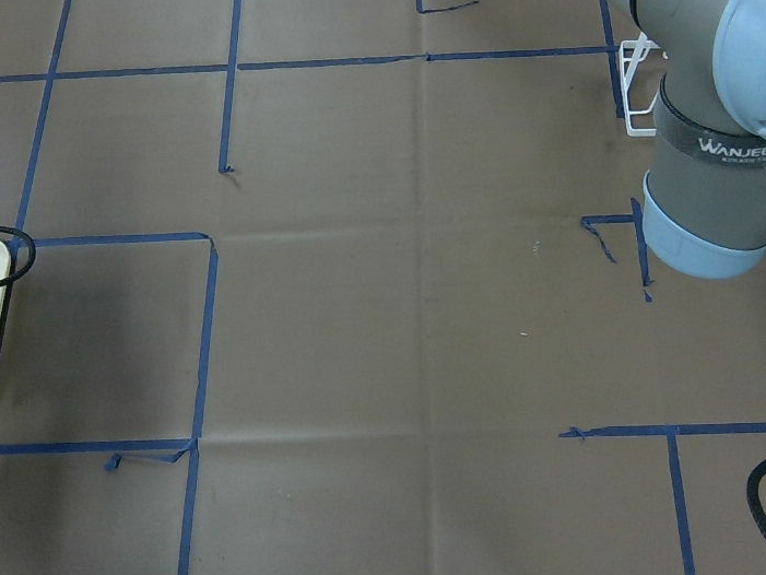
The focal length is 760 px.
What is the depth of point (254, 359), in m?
0.831
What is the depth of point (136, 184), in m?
0.935
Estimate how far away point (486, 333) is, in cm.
82.7
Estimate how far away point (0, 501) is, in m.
0.782
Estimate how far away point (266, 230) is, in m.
0.897
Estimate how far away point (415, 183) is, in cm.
91.0
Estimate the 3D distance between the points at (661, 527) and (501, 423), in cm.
18.0
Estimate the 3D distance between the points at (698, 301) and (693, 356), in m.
0.065
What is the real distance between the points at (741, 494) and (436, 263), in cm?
38.7
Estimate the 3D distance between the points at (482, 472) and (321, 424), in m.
0.172
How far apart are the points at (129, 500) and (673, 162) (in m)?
0.639
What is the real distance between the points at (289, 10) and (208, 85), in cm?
15.6
